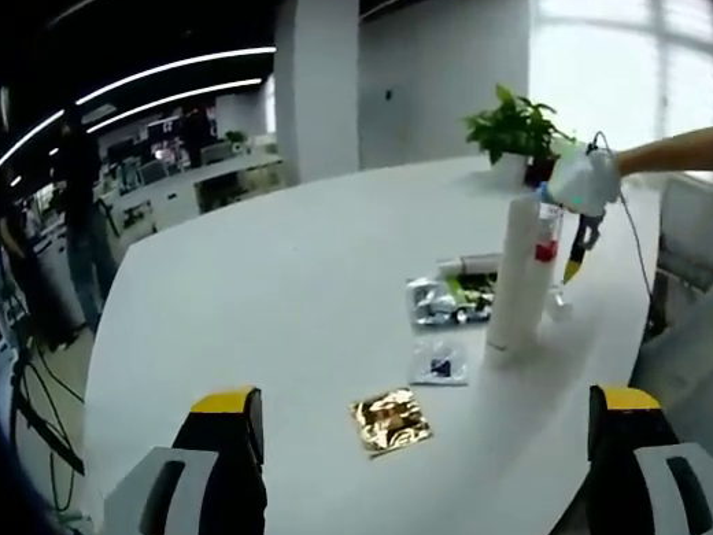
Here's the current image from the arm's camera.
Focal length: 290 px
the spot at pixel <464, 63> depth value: 205.6 cm
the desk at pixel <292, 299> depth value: 43.4 cm
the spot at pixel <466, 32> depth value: 188.0 cm
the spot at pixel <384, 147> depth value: 320.8 cm
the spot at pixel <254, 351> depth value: 34.3 cm
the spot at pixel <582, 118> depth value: 148.3 cm
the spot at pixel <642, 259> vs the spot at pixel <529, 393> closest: the spot at pixel <529, 393>
